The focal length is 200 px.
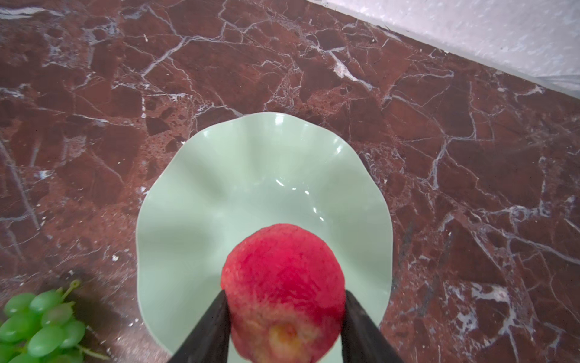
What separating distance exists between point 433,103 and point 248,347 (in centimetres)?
37.6

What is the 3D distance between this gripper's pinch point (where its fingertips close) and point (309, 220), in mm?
149

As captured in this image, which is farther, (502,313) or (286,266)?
(502,313)

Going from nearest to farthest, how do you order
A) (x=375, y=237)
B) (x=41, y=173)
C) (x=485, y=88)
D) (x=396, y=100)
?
(x=375, y=237) → (x=41, y=173) → (x=396, y=100) → (x=485, y=88)

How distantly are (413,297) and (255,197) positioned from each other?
0.218 metres

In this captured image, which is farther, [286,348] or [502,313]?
[502,313]

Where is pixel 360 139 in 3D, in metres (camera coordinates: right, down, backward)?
(0.107, -0.055, -0.282)

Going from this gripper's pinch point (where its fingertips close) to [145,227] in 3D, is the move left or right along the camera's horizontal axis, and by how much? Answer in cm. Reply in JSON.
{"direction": "left", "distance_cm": 11.7}

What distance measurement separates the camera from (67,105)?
252 mm

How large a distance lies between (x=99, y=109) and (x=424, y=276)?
0.445 metres

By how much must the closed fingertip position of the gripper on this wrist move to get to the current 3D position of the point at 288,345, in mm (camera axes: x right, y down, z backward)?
(3, 4, 22)

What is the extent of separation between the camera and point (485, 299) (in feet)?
0.820

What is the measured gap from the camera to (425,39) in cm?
34.4

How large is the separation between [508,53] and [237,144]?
0.485m

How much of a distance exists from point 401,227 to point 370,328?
22.6 cm

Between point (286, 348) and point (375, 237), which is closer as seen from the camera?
point (286, 348)

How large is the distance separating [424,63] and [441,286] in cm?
30.5

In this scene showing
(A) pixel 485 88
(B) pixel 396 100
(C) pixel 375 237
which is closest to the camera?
(C) pixel 375 237

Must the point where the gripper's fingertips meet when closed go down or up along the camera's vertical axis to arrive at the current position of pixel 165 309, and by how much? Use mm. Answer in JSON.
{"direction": "down", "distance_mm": 48}

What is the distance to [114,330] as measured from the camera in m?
0.205

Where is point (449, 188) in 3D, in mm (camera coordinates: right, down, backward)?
(228, 8, -279)

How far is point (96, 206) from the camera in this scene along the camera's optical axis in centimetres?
22.9

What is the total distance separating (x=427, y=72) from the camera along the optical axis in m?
0.321

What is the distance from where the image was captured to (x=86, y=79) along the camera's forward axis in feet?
0.859

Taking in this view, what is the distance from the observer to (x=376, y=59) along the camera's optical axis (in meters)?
0.316

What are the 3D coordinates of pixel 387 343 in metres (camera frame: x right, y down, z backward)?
(0.033, 0.047, -0.063)

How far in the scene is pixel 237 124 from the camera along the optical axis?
19.8 centimetres
